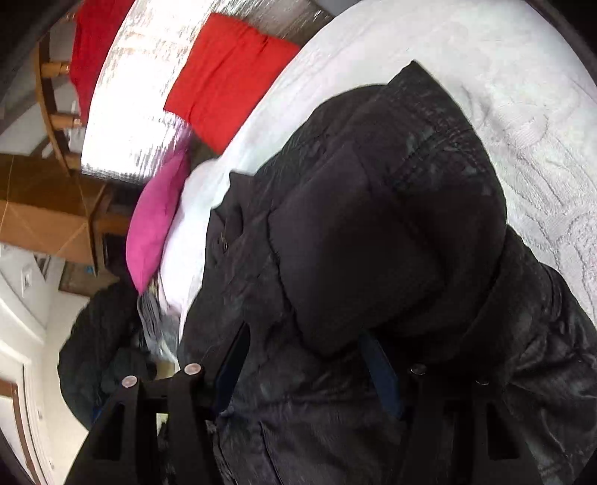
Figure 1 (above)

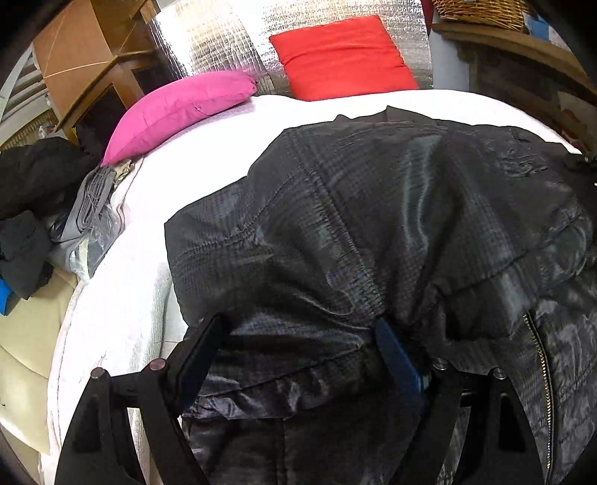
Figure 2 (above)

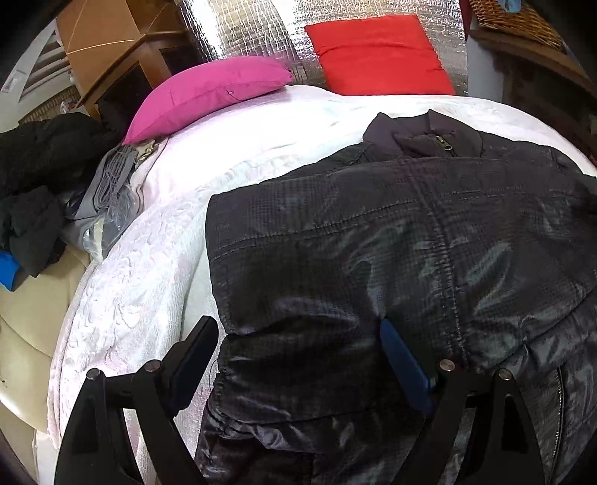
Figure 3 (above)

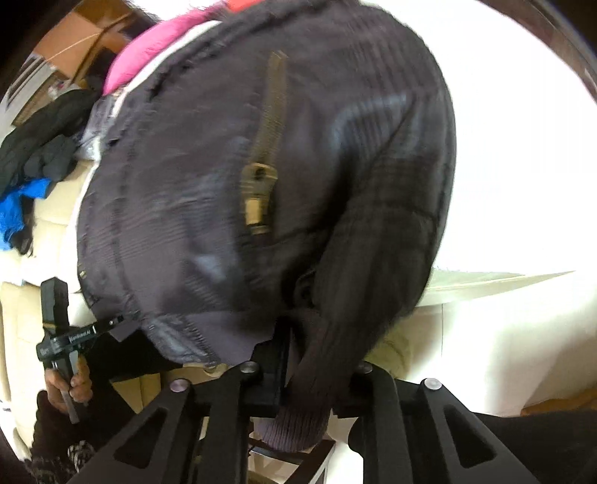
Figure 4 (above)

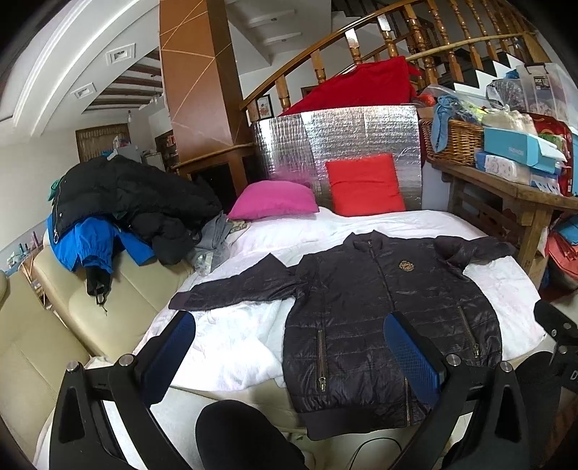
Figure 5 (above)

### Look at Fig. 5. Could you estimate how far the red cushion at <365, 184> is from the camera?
approx. 1.155 meters

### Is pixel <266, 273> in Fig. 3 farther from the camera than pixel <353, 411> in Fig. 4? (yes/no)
yes

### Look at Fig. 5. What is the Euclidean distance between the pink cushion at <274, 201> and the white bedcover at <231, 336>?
approx. 0.613 meters

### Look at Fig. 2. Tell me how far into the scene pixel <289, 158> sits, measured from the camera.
approx. 0.120 meters

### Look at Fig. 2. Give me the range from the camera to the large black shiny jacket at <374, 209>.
approx. 0.100 meters

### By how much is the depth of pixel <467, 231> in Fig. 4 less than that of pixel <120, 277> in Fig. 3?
0.101 meters

